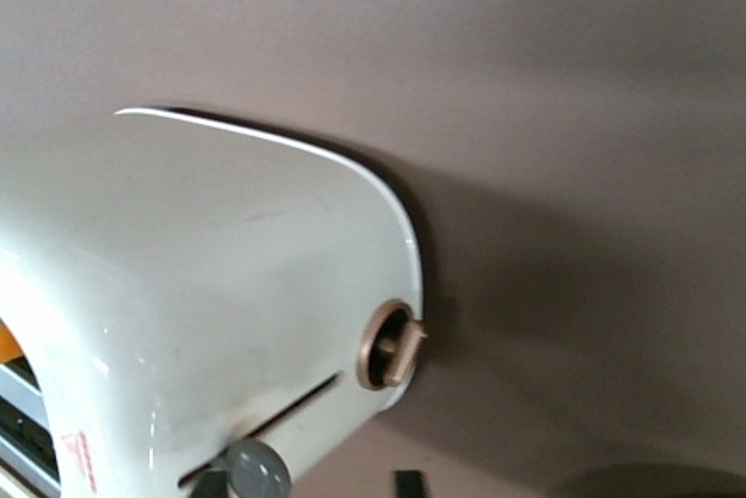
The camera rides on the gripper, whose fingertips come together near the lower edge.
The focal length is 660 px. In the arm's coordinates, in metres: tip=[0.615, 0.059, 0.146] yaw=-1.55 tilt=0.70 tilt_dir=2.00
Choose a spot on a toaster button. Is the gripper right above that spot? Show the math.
Toaster button: pixel (259, 475)
Spot straight below the gripper: (561, 278)
Error right in the picture ≈ -0.039 m
Error up in the picture ≈ -0.026 m
Picture right, in the arm's axes = (cos(yaw), sin(yaw)) = (cos(-1.55), sin(-1.55)) = (0.021, -1.000)
Picture up, in the arm's axes = (-sin(yaw), cos(yaw)) = (1.000, 0.021)
Move = error right · picture right + error up · picture up = -0.039 · (0.021, -1.000) + (-0.026) · (1.000, 0.021) = (-0.027, 0.038) m
Target = tip + move = (0.615, 0.059) + (-0.027, 0.038) = (0.588, 0.097) m
Distance to move = √((-0.027)² + 0.038²) = 0.047 m
Lined up (within 0.02 m)? 0.047 ≥ 0.02, so no
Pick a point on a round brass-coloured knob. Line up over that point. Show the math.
Round brass-coloured knob: pixel (388, 345)
Spot straight below the gripper: (561, 278)
Error right in the picture ≈ -0.053 m
Error up in the picture ≈ -0.027 m
Picture right, in the arm's axes = (cos(yaw), sin(yaw)) = (cos(-1.55), sin(-1.55)) = (0.021, -1.000)
Picture up, in the arm's axes = (-sin(yaw), cos(yaw)) = (1.000, 0.021)
Move = error right · picture right + error up · picture up = -0.053 · (0.021, -1.000) + (-0.027) · (1.000, 0.021) = (-0.028, 0.052) m
Target = tip + move = (0.615, 0.059) + (-0.028, 0.052) = (0.587, 0.111) m
Distance to move = √((-0.028)² + 0.052²) = 0.059 m
Lined up before the move (within 0.02 m)? 0.059 ≥ 0.02, so no
